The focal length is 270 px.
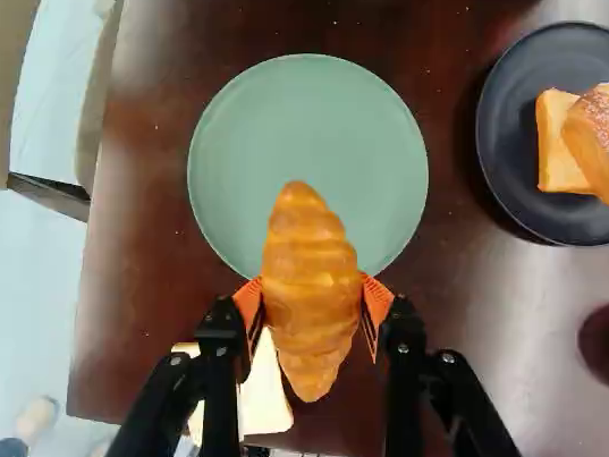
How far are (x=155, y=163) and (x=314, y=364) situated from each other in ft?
0.900

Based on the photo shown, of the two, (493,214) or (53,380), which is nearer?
(493,214)

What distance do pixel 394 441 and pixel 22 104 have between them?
1.562 meters

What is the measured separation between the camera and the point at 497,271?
29.7 centimetres

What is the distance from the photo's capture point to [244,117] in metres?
0.298

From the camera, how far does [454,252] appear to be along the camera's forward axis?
0.982 feet

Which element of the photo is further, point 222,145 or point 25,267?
point 25,267

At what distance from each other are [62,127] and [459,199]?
135.1 cm

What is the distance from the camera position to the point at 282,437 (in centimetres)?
29.6

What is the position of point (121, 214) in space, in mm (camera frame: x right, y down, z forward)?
(-203, -14, 308)

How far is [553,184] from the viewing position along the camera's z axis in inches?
11.03

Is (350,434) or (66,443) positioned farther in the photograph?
(66,443)

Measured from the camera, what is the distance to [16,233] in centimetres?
104.3

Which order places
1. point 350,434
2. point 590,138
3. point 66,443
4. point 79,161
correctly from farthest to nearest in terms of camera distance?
point 66,443
point 79,161
point 350,434
point 590,138

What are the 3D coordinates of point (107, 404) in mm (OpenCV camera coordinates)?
(-227, 203, 301)

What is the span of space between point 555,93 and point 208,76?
14.81 inches

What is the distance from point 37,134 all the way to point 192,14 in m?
1.148

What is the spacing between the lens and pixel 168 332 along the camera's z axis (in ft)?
0.992

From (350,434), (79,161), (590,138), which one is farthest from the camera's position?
(79,161)

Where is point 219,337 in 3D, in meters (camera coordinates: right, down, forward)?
(-0.038, 0.050, 0.120)

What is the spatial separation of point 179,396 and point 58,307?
130.0 centimetres

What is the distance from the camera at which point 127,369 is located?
302mm

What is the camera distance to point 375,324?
14.1cm
